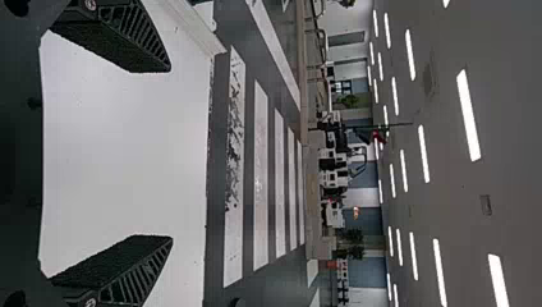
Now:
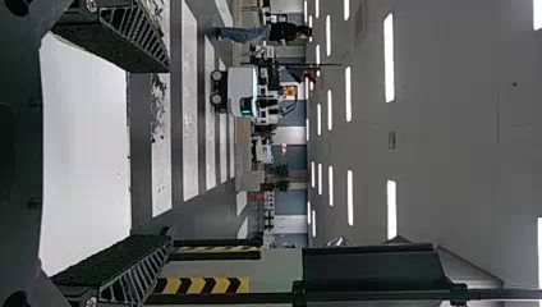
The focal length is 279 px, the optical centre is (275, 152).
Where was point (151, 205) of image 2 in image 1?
[222, 274]
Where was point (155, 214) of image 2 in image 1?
[226, 284]
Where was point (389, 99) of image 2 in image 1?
[474, 157]
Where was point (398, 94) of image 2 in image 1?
[483, 152]
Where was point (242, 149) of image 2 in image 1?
[311, 213]
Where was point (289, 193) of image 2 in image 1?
[364, 262]
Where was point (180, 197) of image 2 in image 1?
[251, 266]
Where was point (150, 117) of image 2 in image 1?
[225, 187]
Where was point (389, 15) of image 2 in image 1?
[461, 72]
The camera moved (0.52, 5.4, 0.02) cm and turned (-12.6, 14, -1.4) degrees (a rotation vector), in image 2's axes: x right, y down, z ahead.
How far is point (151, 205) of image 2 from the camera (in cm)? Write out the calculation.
In image 1: (222, 274)
Lens distortion: small
With the camera's turn undone = (222, 274) rotated by (12.6, -14, 1.4) degrees = (150, 210)
Parallax in y = 210 − 205 = 5 px, too small to triangulate
Depth ≈ 228.2 cm
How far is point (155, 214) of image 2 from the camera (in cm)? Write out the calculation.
In image 1: (226, 284)
Lens distortion: small
With the camera's turn undone = (226, 284) rotated by (12.6, -14, 1.4) degrees = (155, 220)
Parallax in y = 220 − 214 = 6 px, too small to triangulate
Depth ≈ 233.5 cm
